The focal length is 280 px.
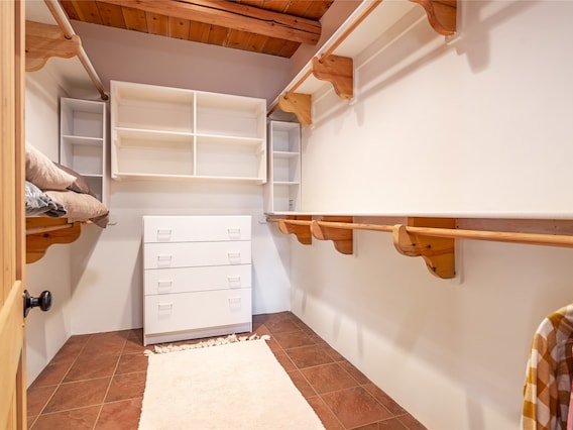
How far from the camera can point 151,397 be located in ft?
4.82

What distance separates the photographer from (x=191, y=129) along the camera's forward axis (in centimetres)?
243

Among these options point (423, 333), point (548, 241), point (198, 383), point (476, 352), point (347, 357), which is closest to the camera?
point (548, 241)

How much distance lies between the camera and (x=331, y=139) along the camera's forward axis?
2055 millimetres

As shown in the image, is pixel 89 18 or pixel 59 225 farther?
pixel 89 18

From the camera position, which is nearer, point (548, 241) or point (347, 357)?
point (548, 241)

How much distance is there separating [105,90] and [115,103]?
317 millimetres

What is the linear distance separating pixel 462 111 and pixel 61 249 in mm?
2550

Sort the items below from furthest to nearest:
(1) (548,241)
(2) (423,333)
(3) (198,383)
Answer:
(3) (198,383) → (2) (423,333) → (1) (548,241)

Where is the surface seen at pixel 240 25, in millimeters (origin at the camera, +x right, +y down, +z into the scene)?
(-355, -1445, 2145)

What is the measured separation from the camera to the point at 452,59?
115 cm

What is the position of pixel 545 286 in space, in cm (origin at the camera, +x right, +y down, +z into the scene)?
(78, 21, 89)

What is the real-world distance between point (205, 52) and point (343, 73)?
1.45 m

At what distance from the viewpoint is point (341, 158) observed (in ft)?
6.36

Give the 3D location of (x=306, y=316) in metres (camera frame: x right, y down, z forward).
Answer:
(0.16, 0.88, 2.47)

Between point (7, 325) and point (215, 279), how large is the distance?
1.81m

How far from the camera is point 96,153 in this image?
87.8 inches

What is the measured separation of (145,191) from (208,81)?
1.13 metres

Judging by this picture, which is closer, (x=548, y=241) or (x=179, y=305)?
(x=548, y=241)

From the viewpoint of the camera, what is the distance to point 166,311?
81.7 inches

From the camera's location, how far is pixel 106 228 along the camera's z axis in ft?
7.45

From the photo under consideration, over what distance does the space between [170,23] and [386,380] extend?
2.92 metres

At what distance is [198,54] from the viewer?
2.48 m
